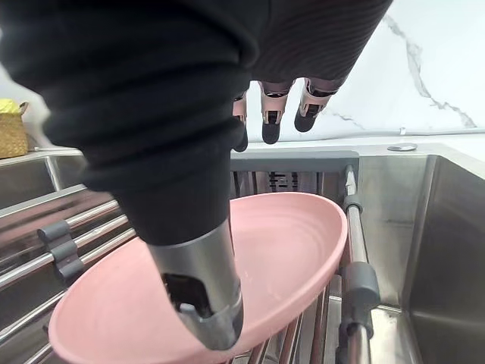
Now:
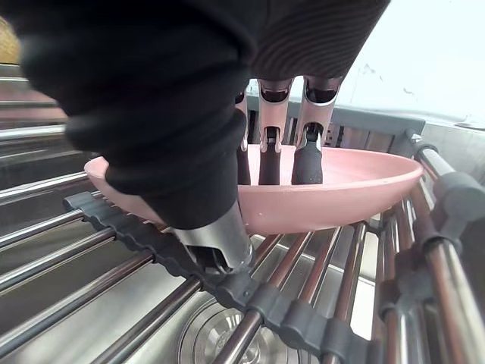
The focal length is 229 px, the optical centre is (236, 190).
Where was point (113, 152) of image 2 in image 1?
on the gripper
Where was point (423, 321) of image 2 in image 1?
out of view
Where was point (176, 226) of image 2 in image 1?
on the gripper
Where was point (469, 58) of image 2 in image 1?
[390, 78]
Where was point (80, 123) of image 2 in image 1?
on the gripper
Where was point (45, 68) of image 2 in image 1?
on the gripper
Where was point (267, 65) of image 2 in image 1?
on the gripper
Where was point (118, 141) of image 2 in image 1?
on the gripper
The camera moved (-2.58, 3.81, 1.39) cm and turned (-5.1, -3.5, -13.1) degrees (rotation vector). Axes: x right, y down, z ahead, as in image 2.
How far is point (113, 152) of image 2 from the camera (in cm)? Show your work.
In image 1: it moves with the camera, so can't triangulate
Depth ≈ 4.9 cm
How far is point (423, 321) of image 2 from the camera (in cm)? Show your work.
In image 1: out of view, so can't triangulate
Depth ≈ 7.4 cm
